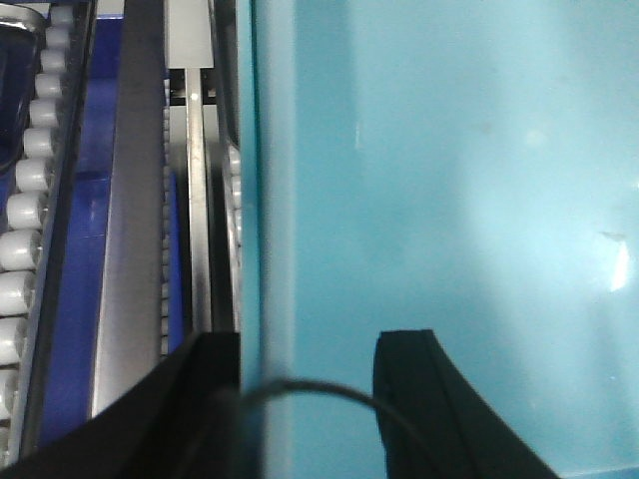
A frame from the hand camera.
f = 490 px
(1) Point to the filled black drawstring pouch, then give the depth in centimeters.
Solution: I don't see any filled black drawstring pouch in this image.
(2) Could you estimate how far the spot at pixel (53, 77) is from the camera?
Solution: 47.1 cm.
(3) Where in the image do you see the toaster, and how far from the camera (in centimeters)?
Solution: I can't spot any toaster.
